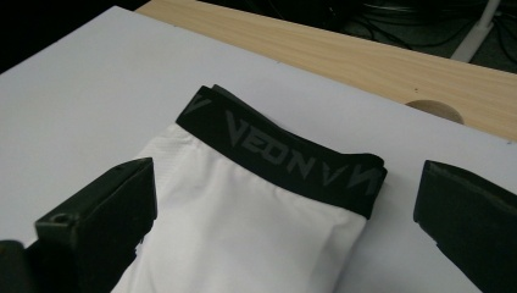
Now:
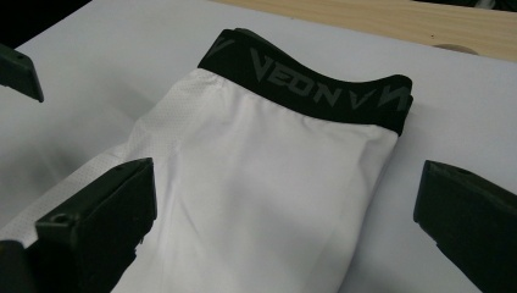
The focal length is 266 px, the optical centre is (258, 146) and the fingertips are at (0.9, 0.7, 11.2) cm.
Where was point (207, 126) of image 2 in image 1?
[181, 188]
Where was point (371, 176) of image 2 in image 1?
[335, 265]
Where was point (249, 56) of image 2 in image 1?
[224, 119]
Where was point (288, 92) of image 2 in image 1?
[261, 159]
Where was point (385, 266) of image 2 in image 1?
out of view
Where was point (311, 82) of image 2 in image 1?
[286, 149]
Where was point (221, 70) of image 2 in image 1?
[196, 131]
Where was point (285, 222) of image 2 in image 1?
out of view
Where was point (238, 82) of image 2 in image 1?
[212, 145]
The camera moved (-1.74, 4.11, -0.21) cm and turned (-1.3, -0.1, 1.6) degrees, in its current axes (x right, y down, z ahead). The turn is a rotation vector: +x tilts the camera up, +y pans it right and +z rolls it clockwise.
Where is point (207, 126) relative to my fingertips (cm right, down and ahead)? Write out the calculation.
In image 1: (181, 188)
Lens distortion: small
Without the rotation = (181, 188) rotated by (1.3, 0.1, -1.6) degrees = (183, 184)
Disparity in y = 184 - 126 = 58 px
Pixels from centre = 184 - 146 = 38 px
Depth = (focal length * move down - pixels from centre * move ahead) / disparity = (266 * 4.11 - 38 * (-0.21)) / 58 = (1093.26 - (-7.98)) / 58 = 1101.24 / 58 = 19.0 cm
Right of the camera = (x - centre x) * depth / focal length = (207 - 258) * 19.0 / 266 = -3.6 cm
Down from the camera = (y - centre y) * depth / focal length = (126 - 146) * 19.0 / 266 = -1.4 cm
Offset = (right, down, depth) - fingertips = (-3.6, -1.4, 19.0) - (0.9, 0.7, 11.2) = (-4.5, -2.1, 7.8) cm
If I closed now, would that point be between the fingertips? no
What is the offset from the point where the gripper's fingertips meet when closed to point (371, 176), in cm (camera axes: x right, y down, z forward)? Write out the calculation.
In image 1: (335, 265)
Lens distortion: small
Without the rotation = (335, 265) rotated by (1.3, 0.1, -1.6) degrees = (338, 256)
Disparity in y = 256 - 176 = 80 px
Pixels from centre = 256 - 146 = 110 px
Depth = (focal length * move down - pixels from centre * move ahead) / disparity = (266 * 4.11 - 110 * (-0.21)) / 80 = (1093.26 - (-23.1)) / 80 = 1116.36 / 80 = 14.0 cm
Right of the camera = (x - centre x) * depth / focal length = (371 - 258) * 14.0 / 266 = 5.9 cm
Down from the camera = (y - centre y) * depth / focal length = (176 - 146) * 14.0 / 266 = 1.6 cm
Offset = (right, down, depth) - fingertips = (5.9, 1.6, 14.0) - (0.9, 0.7, 11.2) = (5.0, 0.9, 2.8) cm
If I closed now, would that point be between the fingertips? no
